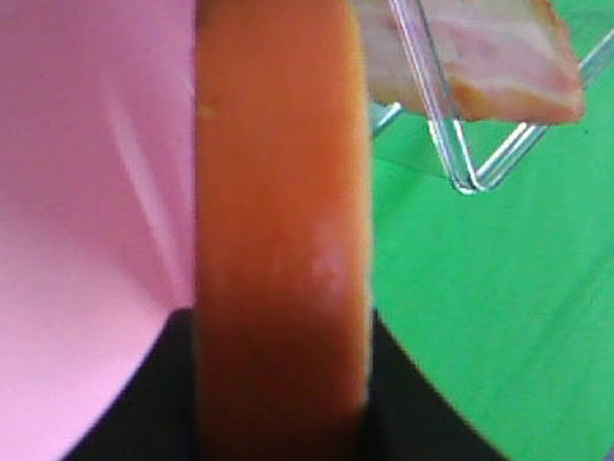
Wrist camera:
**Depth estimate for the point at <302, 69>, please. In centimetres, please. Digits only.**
8.7

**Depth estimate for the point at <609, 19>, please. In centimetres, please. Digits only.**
30.0

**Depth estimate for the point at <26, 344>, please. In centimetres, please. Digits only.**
19.9

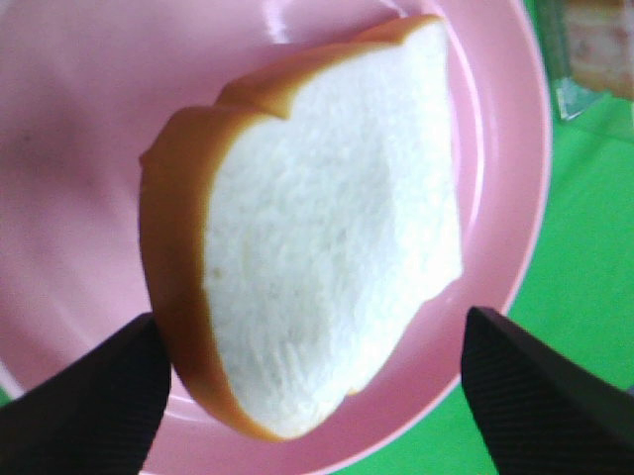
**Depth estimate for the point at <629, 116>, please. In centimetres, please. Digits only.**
21.5

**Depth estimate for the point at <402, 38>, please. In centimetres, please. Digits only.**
13.7

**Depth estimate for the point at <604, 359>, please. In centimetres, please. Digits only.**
33.6

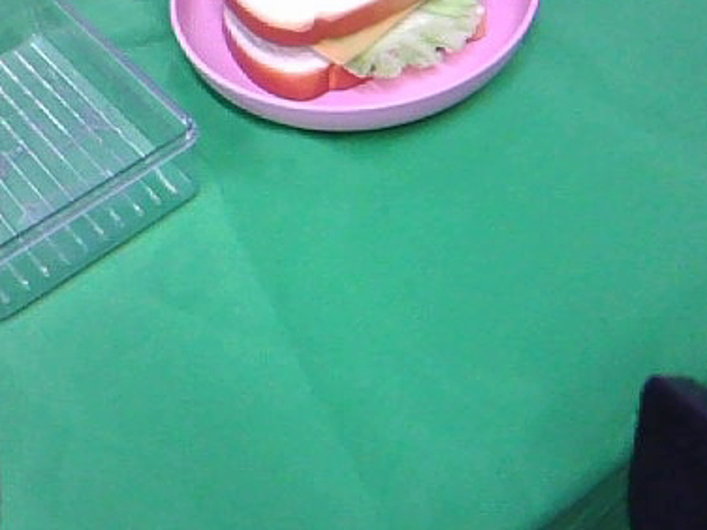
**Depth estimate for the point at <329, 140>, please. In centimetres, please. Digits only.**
49.4

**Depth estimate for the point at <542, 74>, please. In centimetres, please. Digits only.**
51.6

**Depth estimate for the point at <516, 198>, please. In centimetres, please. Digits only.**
46.7

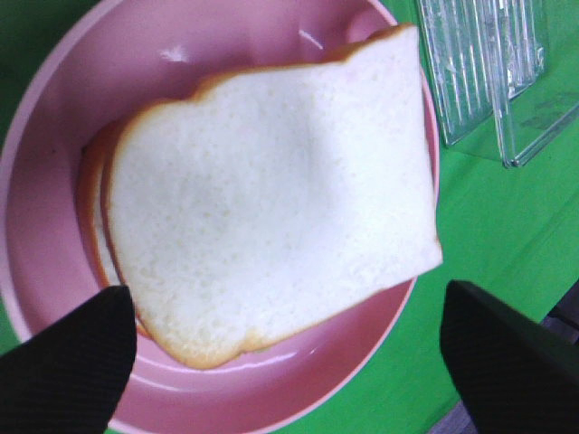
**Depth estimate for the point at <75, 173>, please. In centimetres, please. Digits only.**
16.0

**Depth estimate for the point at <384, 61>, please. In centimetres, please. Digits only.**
17.0

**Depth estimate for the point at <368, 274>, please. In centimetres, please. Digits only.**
18.1

